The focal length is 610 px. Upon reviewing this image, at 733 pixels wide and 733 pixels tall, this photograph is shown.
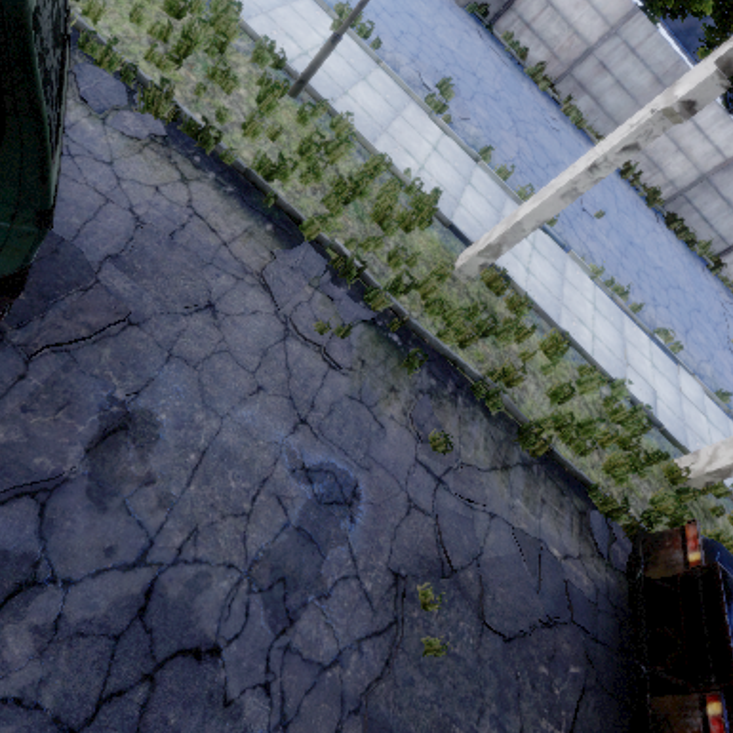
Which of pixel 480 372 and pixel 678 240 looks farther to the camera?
pixel 678 240

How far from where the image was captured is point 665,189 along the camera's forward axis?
68.0 feet

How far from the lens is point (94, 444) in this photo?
17.7ft

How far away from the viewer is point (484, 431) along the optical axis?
8.73 metres

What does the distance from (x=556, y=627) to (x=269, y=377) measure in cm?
457

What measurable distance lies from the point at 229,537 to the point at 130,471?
1.04m

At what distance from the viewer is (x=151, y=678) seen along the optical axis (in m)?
4.99

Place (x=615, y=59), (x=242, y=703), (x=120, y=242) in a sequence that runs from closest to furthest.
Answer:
(x=242, y=703), (x=120, y=242), (x=615, y=59)

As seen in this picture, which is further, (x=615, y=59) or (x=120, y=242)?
(x=615, y=59)

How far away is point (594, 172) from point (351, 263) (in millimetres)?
3757

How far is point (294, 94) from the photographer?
951 cm

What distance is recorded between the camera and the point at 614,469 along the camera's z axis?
10.1 metres

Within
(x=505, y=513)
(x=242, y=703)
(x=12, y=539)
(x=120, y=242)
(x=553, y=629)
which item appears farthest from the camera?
(x=505, y=513)

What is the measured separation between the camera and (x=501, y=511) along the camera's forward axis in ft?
26.9

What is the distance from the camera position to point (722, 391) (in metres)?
15.8

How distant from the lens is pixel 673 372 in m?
14.2

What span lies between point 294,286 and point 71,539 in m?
3.72

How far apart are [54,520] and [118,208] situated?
325 cm

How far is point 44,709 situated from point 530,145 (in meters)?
15.4

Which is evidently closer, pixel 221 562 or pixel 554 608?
pixel 221 562

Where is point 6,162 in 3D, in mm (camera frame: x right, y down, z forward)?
(-1795, -1042, 3061)

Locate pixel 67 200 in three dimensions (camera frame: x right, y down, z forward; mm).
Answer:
(-3012, -1723, 6212)

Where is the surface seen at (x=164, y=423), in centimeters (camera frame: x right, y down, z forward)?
(-181, 46, 586)
